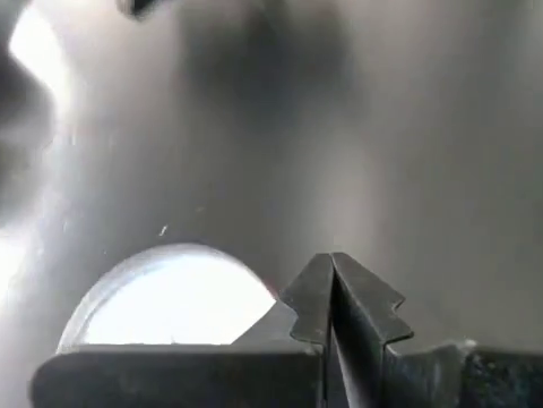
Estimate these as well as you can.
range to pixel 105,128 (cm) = 21.5
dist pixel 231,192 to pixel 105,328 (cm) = 8.3
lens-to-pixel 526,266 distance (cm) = 14.7
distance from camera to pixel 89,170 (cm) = 20.5
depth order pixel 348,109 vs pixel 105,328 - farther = pixel 348,109
